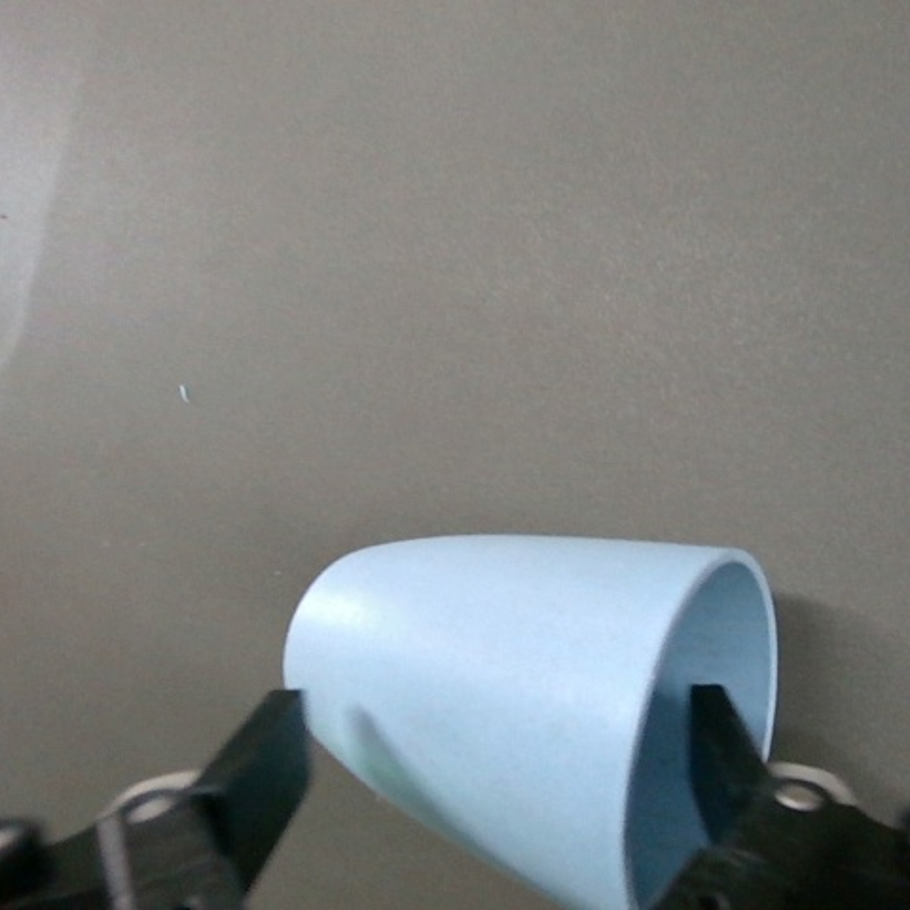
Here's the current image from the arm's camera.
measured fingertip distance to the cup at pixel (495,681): 0.033 m.
